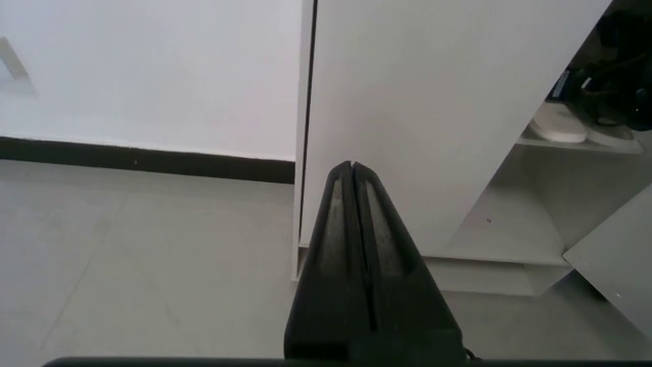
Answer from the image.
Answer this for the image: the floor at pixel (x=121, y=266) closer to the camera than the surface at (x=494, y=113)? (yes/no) No
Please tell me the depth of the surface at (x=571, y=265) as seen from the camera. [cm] Roughly 63.2 cm
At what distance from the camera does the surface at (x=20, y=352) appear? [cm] Roughly 57.9 cm
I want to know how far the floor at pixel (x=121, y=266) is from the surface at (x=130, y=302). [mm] Roughly 86 mm
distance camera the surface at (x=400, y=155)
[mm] Roughly 435 mm
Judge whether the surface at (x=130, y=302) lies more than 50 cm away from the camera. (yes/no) Yes
